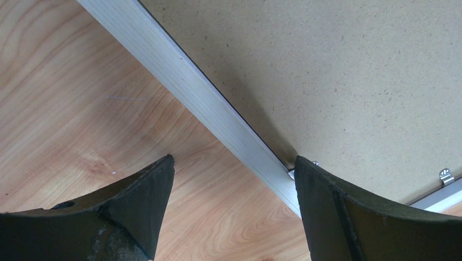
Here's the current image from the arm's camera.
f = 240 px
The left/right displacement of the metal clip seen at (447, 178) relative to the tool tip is 18 centimetres right.
